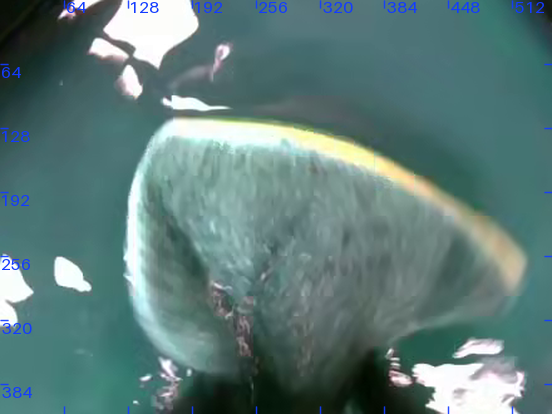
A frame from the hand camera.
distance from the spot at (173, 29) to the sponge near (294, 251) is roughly 5 centimeters
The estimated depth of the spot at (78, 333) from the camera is 9 centimeters.
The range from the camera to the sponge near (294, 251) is 8 centimeters.
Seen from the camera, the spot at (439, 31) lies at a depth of 9 centimeters.
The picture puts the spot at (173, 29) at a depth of 9 centimeters.
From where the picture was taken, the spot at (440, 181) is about 9 centimeters away.
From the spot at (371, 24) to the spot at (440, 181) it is 4 centimeters.
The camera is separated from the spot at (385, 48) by 9 centimeters.
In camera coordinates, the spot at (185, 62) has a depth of 9 centimeters.
